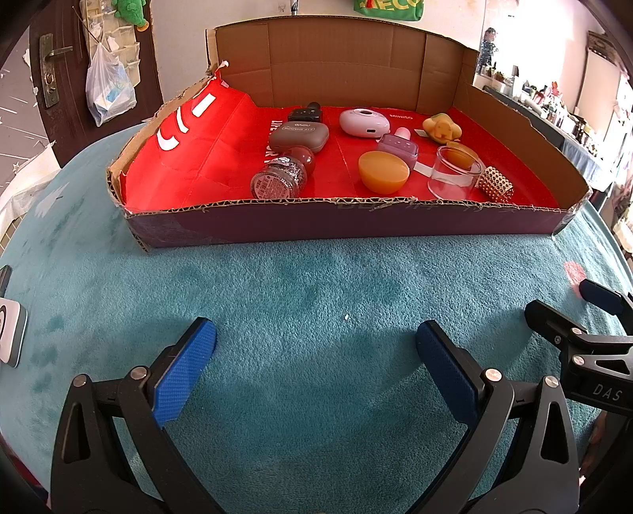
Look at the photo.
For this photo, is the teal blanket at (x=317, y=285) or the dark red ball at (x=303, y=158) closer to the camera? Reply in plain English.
The teal blanket at (x=317, y=285) and the dark red ball at (x=303, y=158) differ in depth, and the closer of them is the teal blanket.
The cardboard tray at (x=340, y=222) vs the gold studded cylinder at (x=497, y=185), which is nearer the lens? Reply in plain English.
Out of the cardboard tray at (x=340, y=222) and the gold studded cylinder at (x=497, y=185), closest to the camera is the cardboard tray.
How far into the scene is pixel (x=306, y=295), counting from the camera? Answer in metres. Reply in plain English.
Pixel (x=306, y=295) appears at a camera distance of 0.121m.
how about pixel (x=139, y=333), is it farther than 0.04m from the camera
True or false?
true
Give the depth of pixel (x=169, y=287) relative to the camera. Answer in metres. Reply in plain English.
Pixel (x=169, y=287) sits 0.120m from the camera.
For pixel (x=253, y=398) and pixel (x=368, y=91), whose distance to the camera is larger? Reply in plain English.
When pixel (x=253, y=398) and pixel (x=368, y=91) are compared by camera distance, the farther is pixel (x=368, y=91).
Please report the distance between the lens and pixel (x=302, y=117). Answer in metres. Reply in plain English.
The range from the camera to pixel (x=302, y=117) is 0.222m.
